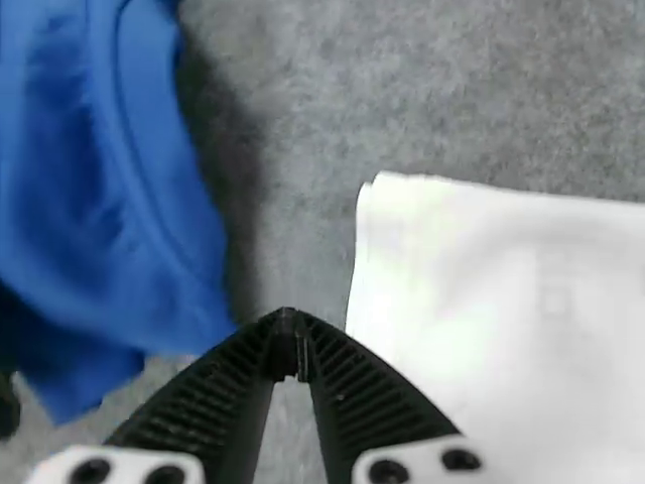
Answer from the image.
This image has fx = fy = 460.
Question: Compute the depth of the spot at [40, 292] in camera coordinates. No need to be exact. Spell it out.
Answer: thirteen centimetres

Question: Could you figure out which of the spot at [82, 304] and the spot at [285, 124] is farther away?
Answer: the spot at [285, 124]

Question: Am I right that the spot at [226, 281] is closer to the camera than the spot at [196, 327], or not? Return a boolean.
Answer: false

Question: I need the actual distance from the spot at [285, 124] to the spot at [196, 327], not the on-screen one. No need to be exact. Spell it out.
Answer: eight centimetres

Question: Would you say the spot at [498, 18] or the spot at [125, 139] is farther from the camera?
Answer: the spot at [498, 18]

